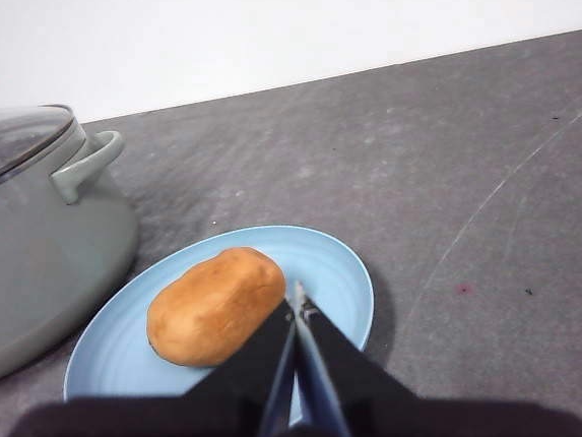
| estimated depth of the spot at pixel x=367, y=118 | 0.578 metres. |
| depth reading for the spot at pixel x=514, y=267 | 0.298 metres. |
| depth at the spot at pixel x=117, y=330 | 0.327 metres. |
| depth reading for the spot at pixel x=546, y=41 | 0.637 metres. |
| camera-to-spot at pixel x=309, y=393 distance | 0.105 metres. |
